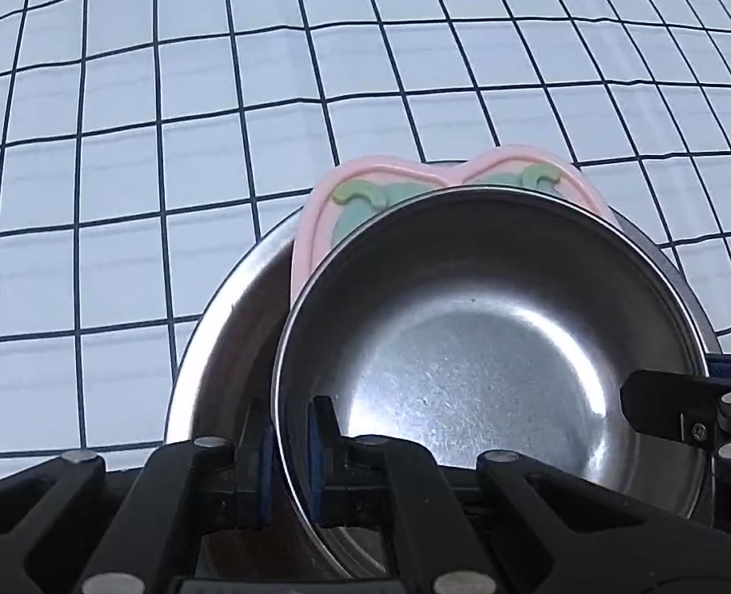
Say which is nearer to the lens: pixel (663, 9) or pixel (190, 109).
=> Pixel (190, 109).
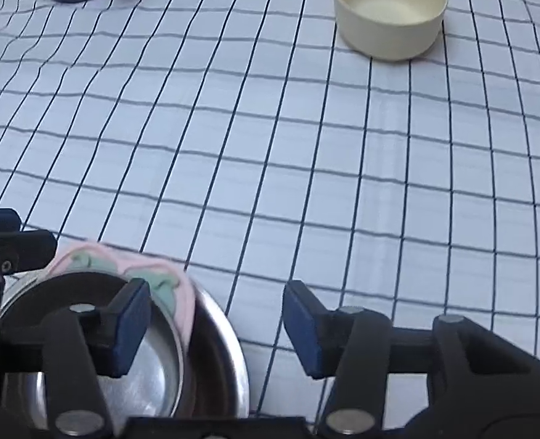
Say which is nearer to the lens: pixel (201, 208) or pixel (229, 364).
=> Pixel (229, 364).
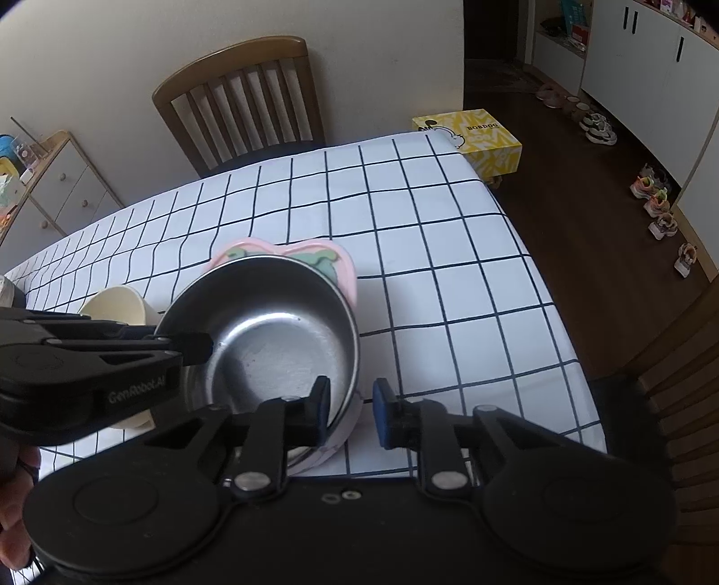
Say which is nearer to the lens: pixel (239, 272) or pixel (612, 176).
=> Pixel (239, 272).
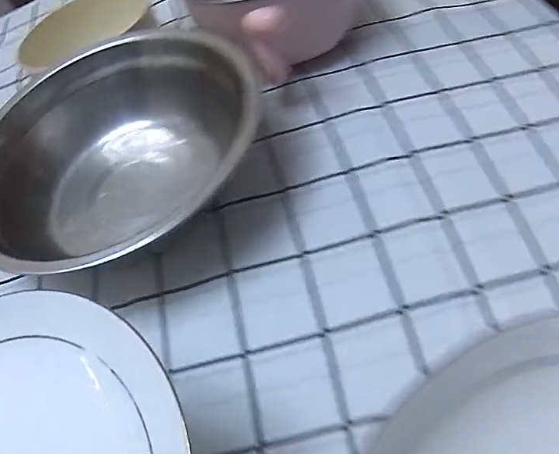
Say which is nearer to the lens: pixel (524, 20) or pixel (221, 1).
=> Pixel (221, 1).
